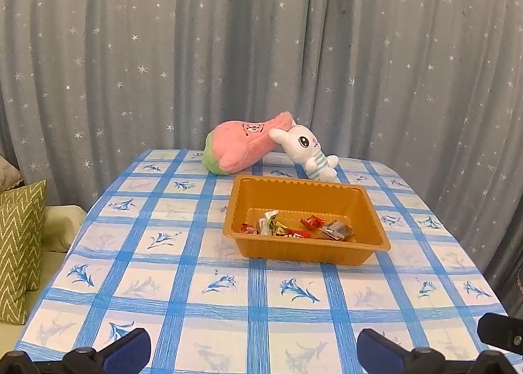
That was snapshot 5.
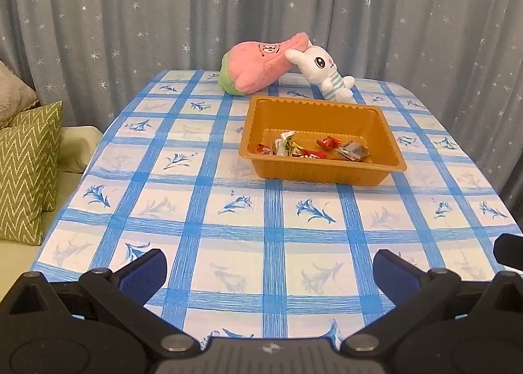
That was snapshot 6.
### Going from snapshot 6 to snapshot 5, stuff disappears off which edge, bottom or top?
bottom

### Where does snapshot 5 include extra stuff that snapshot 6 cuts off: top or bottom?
top

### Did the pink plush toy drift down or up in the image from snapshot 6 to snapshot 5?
down

